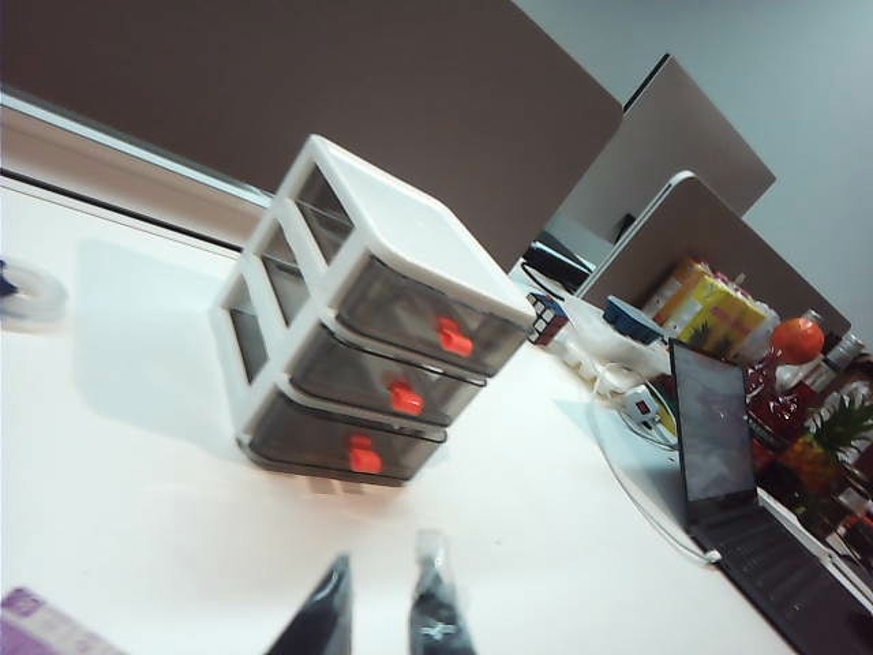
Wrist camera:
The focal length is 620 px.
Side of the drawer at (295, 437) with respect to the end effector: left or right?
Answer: left
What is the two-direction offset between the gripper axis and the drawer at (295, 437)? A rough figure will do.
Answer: left by 8 centimeters, down by 16 centimeters
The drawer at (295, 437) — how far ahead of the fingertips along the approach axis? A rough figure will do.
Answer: about 23 centimeters
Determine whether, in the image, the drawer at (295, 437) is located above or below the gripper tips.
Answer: above
